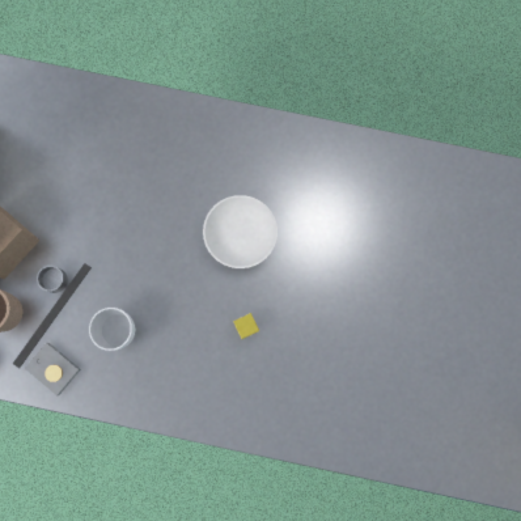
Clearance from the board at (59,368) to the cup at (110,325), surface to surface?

5.5cm

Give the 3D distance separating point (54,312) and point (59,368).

8.9cm

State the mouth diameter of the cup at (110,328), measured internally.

5.8cm

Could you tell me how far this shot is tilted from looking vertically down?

10 deg

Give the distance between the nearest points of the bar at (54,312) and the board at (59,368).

1.0cm

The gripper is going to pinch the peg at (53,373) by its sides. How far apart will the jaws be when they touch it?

2.5cm

